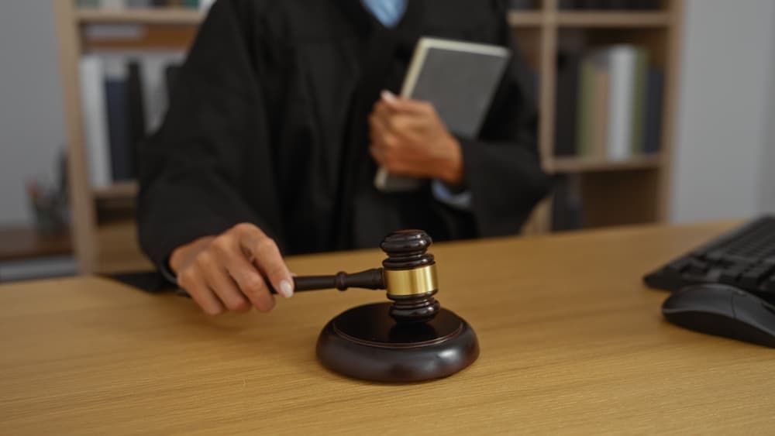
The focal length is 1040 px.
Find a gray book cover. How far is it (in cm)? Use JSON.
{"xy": [450, 89], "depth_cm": 140.2}
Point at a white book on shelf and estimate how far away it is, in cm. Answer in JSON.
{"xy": [94, 120], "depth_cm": 189.0}
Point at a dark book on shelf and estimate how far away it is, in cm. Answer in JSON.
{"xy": [136, 108], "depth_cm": 191.9}
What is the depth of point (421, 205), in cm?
147.3
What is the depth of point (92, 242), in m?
1.901
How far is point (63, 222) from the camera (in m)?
2.343
